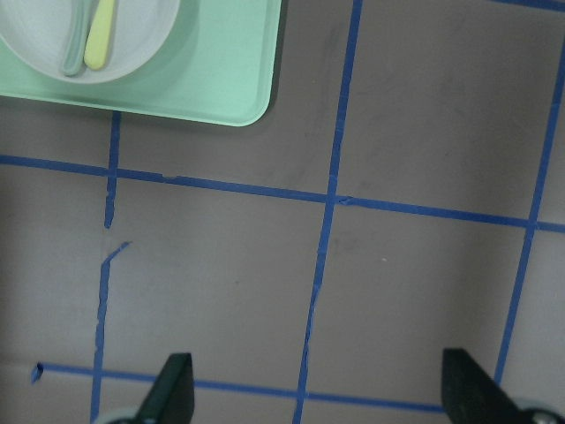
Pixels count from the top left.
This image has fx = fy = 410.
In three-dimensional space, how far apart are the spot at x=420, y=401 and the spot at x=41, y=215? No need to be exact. 19 inches
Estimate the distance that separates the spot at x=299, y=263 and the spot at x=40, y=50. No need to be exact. 14 inches
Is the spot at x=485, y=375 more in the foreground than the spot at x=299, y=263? yes
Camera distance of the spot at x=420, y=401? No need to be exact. 20 inches
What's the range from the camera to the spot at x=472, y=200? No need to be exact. 18 inches
